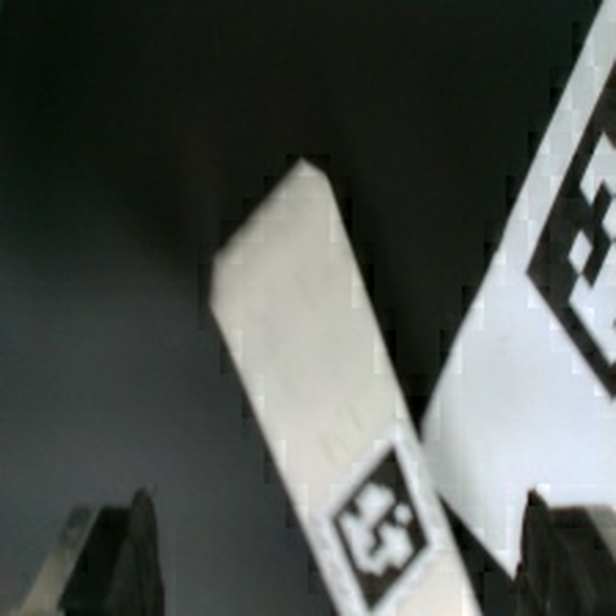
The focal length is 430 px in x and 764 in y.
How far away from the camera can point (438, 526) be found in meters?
0.12

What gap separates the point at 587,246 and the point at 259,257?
115 millimetres

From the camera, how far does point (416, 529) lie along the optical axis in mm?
114

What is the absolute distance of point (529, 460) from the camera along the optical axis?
15.3cm

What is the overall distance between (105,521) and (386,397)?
6.3 cm

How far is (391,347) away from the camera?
5.44 inches

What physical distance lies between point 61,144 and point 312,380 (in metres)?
0.07

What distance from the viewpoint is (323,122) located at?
12.5cm

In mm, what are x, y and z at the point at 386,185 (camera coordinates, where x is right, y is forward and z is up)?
(22, 131, 20)

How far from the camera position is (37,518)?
12.5 centimetres

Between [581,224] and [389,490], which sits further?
[581,224]

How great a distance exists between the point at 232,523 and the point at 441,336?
75mm

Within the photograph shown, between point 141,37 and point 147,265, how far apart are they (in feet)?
0.11

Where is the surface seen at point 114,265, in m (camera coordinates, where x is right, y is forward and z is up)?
(-0.054, 0.120, 0.006)

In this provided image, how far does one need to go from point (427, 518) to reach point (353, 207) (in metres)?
0.05

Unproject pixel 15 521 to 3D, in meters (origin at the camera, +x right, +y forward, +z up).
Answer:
(-0.085, 0.124, -0.035)

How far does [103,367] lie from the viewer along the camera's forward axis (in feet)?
0.40

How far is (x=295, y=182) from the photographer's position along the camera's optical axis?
0.330 feet

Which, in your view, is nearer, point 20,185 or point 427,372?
point 20,185

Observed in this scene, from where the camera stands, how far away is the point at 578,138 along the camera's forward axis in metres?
0.14
